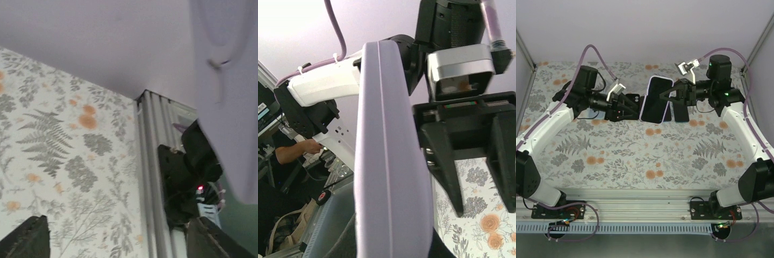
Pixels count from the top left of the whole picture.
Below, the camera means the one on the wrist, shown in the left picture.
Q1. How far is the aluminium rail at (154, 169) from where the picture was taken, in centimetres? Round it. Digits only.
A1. 59

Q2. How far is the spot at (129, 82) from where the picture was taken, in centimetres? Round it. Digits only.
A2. 78

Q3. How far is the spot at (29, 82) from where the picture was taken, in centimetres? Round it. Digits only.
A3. 59

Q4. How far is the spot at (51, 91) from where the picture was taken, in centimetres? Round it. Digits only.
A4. 61

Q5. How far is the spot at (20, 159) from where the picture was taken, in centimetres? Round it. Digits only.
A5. 45

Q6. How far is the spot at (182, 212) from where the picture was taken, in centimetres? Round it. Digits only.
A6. 52

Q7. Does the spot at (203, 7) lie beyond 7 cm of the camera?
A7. Yes

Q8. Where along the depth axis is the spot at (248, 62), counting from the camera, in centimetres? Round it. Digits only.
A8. 9

